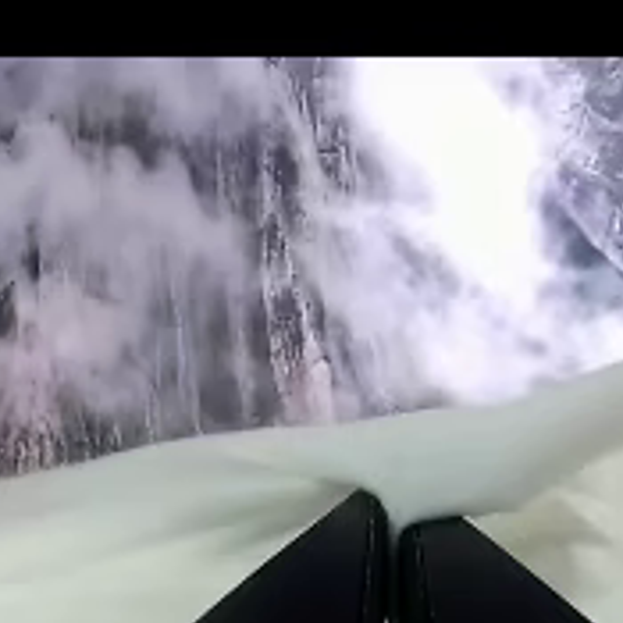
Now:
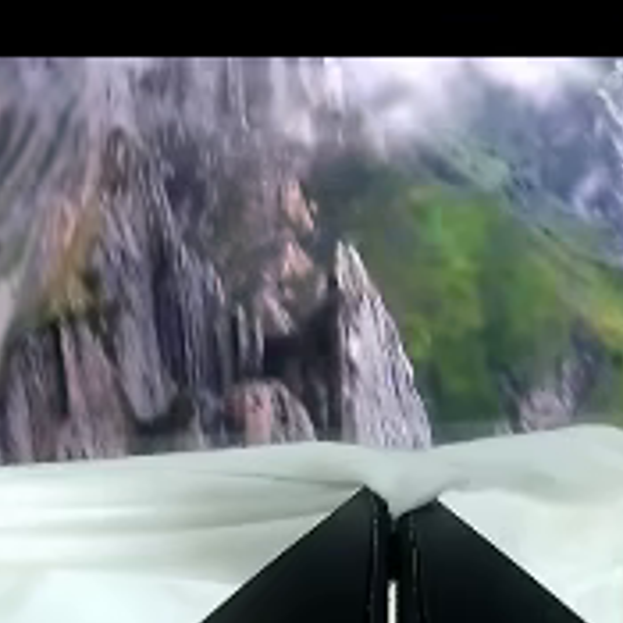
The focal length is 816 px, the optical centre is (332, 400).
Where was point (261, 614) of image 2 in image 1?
on the gripper
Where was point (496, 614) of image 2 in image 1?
on the gripper
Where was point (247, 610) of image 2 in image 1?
on the gripper
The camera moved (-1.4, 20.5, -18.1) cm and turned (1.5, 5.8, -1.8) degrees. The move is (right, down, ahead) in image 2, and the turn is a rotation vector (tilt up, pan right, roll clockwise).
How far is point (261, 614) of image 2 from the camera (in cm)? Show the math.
In image 1: it moves with the camera, so can't triangulate
Depth ≈ 11.3 cm
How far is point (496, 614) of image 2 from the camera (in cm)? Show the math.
In image 1: it moves with the camera, so can't triangulate
Depth ≈ 11.3 cm
